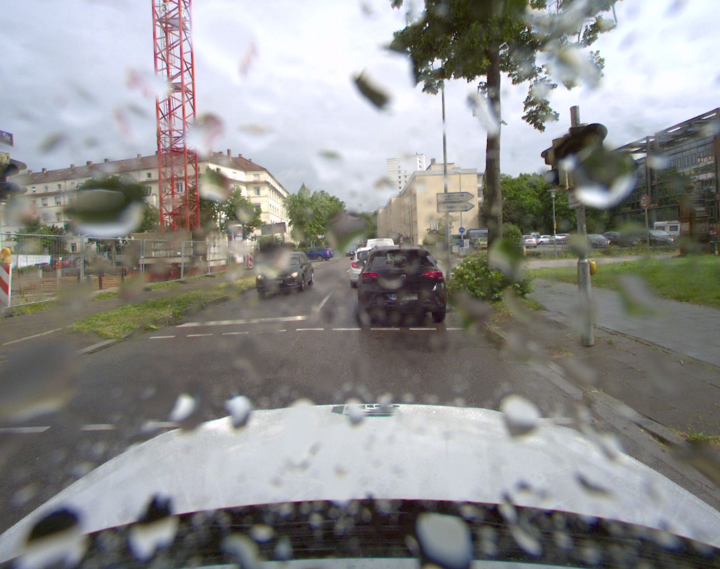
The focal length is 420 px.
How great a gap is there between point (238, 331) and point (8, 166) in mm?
4353

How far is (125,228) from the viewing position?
136 ft

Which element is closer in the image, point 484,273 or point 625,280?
point 484,273

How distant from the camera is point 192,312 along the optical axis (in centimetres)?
1127

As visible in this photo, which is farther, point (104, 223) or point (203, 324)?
point (104, 223)

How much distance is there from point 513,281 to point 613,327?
3134mm

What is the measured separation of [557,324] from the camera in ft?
23.3

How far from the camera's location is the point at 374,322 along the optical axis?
8.03 m

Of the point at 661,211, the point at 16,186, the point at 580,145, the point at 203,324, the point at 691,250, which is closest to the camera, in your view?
the point at 580,145

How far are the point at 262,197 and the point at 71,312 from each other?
68.9m

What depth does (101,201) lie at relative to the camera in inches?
1607

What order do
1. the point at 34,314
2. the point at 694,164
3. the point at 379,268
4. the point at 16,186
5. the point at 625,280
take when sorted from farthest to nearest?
the point at 694,164 → the point at 625,280 → the point at 34,314 → the point at 379,268 → the point at 16,186

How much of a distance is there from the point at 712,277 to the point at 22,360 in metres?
14.4

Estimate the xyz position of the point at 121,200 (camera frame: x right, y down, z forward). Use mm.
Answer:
(-24345, -8476, 41720)

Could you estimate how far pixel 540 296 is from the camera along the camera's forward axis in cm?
1012

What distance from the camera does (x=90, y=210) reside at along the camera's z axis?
4279cm

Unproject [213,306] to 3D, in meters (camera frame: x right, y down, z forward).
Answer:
(-4.43, 0.61, 12.61)

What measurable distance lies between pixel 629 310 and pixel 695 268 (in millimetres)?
7560

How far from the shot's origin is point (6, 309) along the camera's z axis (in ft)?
32.8

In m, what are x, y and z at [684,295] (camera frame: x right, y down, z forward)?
(6.63, 0.20, 8.58)

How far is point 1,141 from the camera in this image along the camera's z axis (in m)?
6.07

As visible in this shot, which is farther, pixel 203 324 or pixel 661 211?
pixel 661 211

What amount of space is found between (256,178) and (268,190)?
3.05 metres
